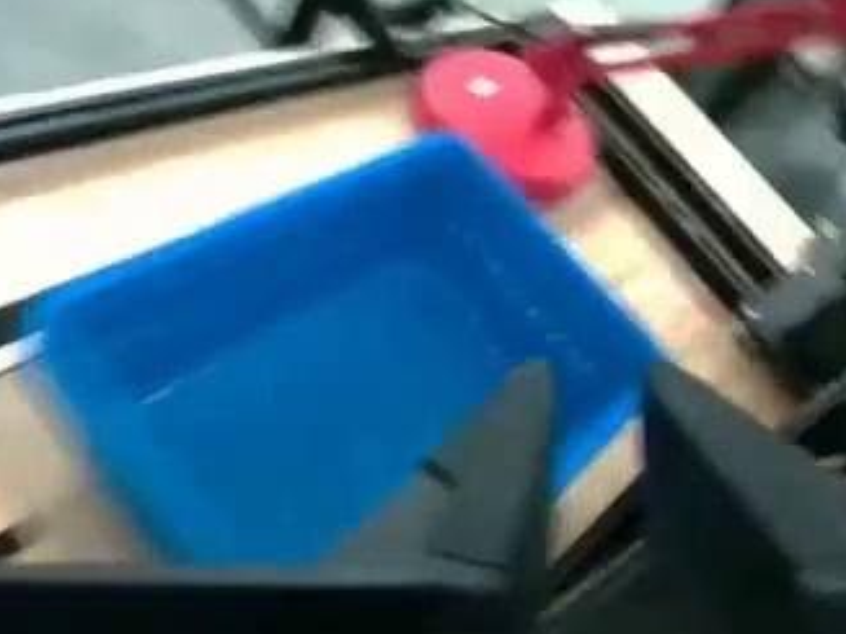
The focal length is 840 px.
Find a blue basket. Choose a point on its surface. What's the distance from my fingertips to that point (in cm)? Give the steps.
Where the fingertips would meet: pixel (607, 401), depth ≈ 11.0 cm
Blue basket: pixel (275, 355), depth ≈ 26.9 cm
Forward = object depth - fingertip depth = 26.9 - 11.0 = 15.9 cm
Right of the fingertips ≈ -9.2 cm
Down from the fingertips ≈ 1.3 cm
Total distance = √(forward² + right² + down²) = √(15.9² + (-9.2)² + 1.3²) = 18.4 cm
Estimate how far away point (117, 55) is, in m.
1.640
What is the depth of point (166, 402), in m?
0.247
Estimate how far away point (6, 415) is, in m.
0.235
